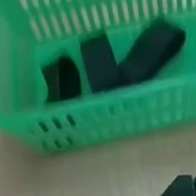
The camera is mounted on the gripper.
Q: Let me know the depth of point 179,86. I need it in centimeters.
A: Somewhere near 16.9 cm.
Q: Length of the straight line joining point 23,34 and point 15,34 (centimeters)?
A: Around 1.1 cm.
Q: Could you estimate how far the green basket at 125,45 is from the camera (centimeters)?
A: 26.0 cm, roughly.
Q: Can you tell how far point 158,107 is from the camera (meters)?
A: Looks like 0.188 m.
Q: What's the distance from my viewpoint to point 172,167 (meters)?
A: Looks like 0.204 m.
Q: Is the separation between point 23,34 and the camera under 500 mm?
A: Yes.
